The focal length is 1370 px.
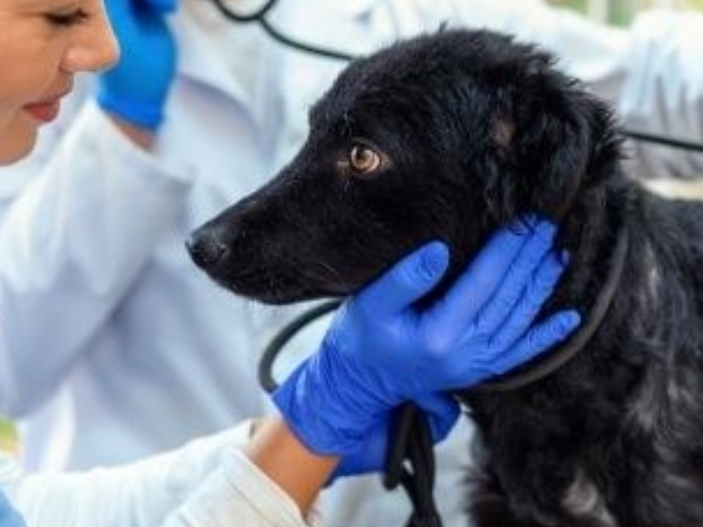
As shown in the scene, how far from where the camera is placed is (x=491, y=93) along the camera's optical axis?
96 centimetres

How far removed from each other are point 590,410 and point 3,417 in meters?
0.83

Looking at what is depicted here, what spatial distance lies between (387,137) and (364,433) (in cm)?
23

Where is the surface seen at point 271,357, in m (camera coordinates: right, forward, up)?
(-0.07, 1.14, -0.08)

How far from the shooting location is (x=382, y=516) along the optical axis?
149 cm

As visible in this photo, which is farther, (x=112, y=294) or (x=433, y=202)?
(x=112, y=294)

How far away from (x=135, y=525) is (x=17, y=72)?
509mm

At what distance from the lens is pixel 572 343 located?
95 centimetres

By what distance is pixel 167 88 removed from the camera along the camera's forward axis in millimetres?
1374

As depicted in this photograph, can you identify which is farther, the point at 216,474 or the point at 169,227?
the point at 169,227

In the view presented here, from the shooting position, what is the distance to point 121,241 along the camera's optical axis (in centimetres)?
134

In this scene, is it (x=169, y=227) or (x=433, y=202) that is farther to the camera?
(x=169, y=227)

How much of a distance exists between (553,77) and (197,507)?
15.6 inches

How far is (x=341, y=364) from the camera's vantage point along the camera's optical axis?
3.32ft

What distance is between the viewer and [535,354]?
0.95m

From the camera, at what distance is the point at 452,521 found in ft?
4.84

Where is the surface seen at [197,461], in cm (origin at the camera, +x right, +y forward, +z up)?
(-13, 118, -17)

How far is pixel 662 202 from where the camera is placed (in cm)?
108

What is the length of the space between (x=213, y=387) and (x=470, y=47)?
61cm

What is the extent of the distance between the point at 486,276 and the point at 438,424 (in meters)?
0.19

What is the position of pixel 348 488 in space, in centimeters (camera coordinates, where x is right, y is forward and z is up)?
(0, 147, -24)
